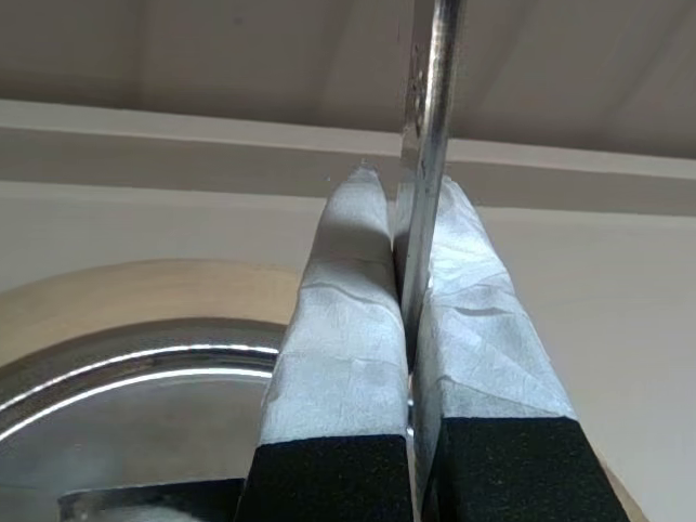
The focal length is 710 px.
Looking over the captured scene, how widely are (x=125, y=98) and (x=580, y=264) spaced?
0.786ft

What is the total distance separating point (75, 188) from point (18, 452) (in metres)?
0.121

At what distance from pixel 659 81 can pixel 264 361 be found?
0.835 feet

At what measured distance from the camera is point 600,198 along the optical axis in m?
0.388

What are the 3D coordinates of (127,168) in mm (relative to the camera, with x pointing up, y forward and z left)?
(40, 302, 96)

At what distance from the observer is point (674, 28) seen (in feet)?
1.127

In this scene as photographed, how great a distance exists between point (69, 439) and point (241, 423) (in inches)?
2.33

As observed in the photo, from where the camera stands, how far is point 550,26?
0.327 m

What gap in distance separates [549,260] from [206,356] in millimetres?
188

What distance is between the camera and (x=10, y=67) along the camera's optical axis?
286mm

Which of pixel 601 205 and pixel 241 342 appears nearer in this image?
pixel 241 342

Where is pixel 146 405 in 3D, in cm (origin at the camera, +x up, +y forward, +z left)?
(-5.1, 25.1, 7.2)

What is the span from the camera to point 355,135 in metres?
0.332

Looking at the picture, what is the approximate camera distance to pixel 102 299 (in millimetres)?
266

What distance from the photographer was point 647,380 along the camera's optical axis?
1.086ft

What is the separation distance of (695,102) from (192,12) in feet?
0.899

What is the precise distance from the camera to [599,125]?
15.17 inches

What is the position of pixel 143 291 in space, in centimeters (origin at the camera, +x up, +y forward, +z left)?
(-1.2, 27.3, 8.0)

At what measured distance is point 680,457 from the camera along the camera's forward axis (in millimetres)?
307
